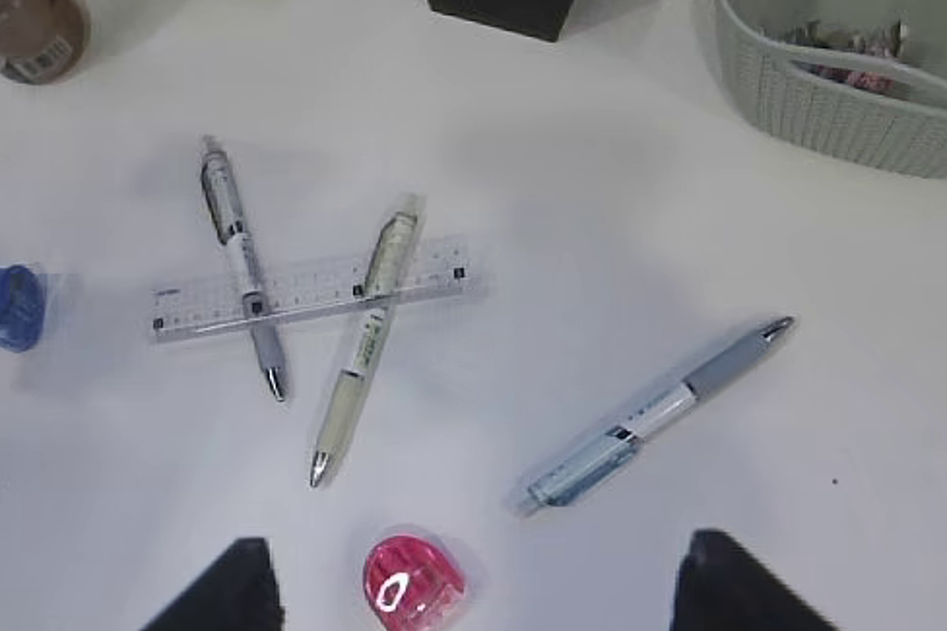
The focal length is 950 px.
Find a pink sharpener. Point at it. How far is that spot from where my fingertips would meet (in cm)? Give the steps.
Where the fingertips would meet: at (469, 560), depth ≈ 12.1 cm
Pink sharpener: at (420, 589), depth ≈ 40.4 cm
Forward = object depth - fingertip depth = 40.4 - 12.1 = 28.3 cm
Right of the fingertips ≈ -2.4 cm
Down from the fingertips ≈ 7.2 cm
Distance = √(forward² + right² + down²) = √(28.3² + (-2.4)² + 7.2²) = 29.3 cm
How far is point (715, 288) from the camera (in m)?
0.435
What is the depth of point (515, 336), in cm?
44.5
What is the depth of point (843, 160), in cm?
44.1
